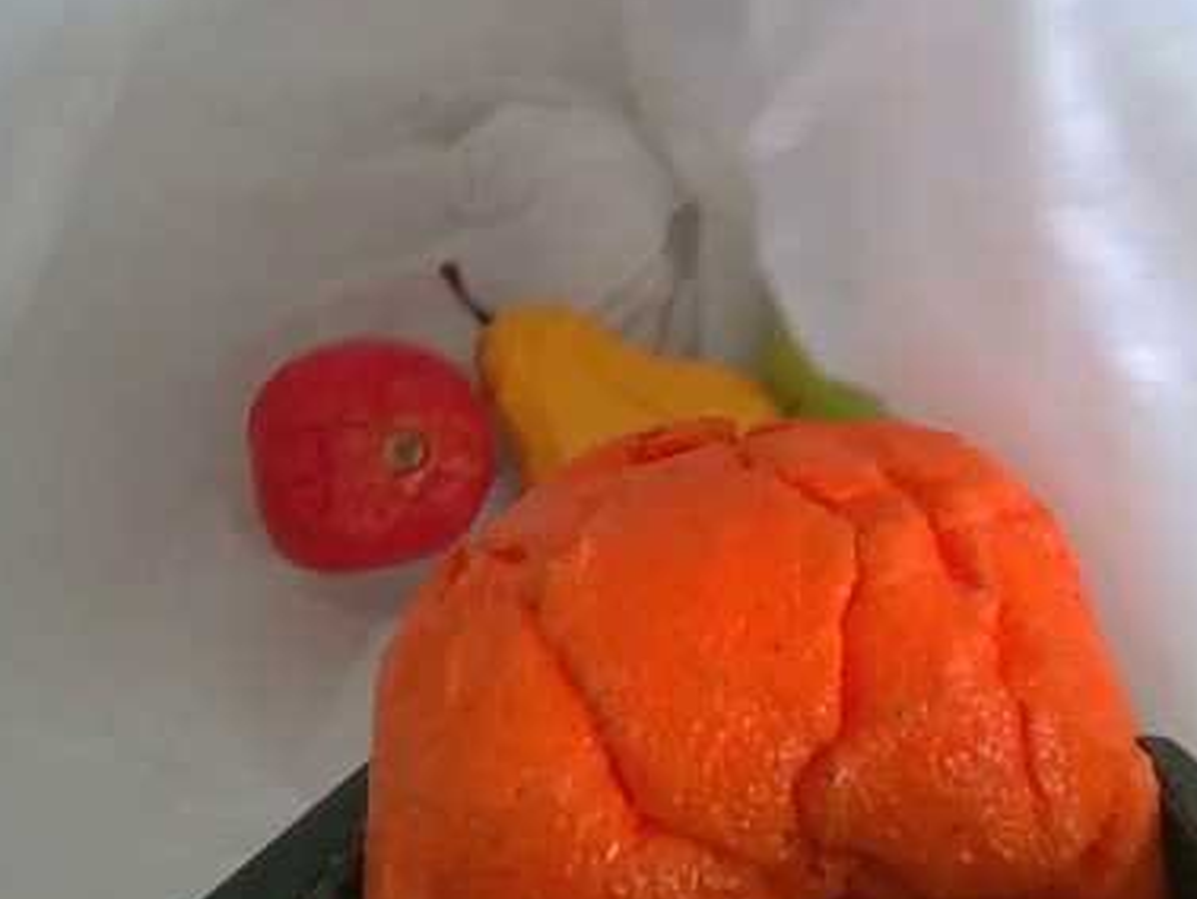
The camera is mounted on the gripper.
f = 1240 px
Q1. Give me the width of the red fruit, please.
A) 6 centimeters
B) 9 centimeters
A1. A) 6 centimeters

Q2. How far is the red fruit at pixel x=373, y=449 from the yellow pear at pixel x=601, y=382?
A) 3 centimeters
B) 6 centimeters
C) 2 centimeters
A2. B) 6 centimeters

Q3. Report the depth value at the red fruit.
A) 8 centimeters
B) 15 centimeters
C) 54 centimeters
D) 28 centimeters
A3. D) 28 centimeters

